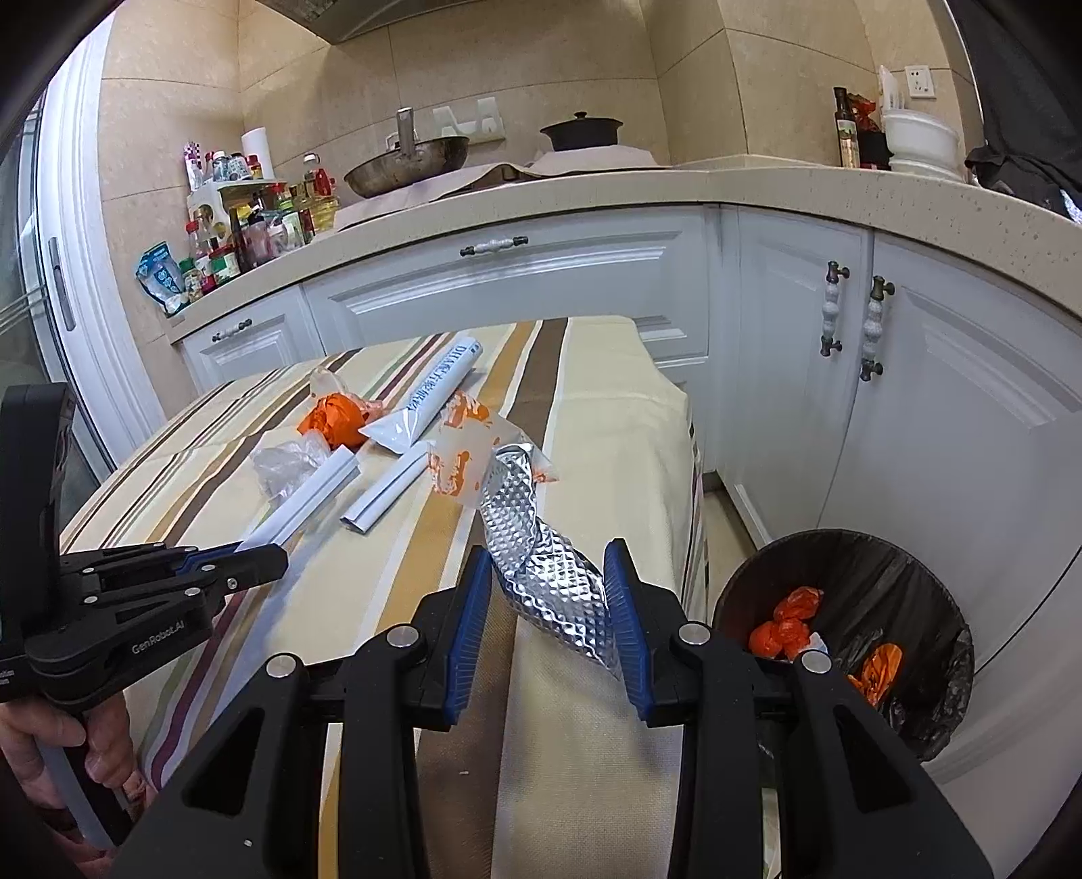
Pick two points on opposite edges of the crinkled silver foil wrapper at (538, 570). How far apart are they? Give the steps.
Actual size ≈ 2.4 cm
Edges: (503, 589), (575, 551)
Size in pixels = √((575 − 503)² + (589 − 551)²) = 81 px
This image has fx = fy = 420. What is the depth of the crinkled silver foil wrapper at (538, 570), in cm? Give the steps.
Distance = focal length × actual size ÷ size in pixels = 420 × 2.4 ÷ 81 = 12.4 cm
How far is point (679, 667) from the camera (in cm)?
7.2
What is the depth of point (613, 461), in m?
0.226
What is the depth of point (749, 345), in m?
0.670
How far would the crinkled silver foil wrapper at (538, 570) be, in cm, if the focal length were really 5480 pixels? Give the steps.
Distance = focal length × actual size ÷ size in pixels = 5480 × 2.4 ÷ 81 = 162.4 cm
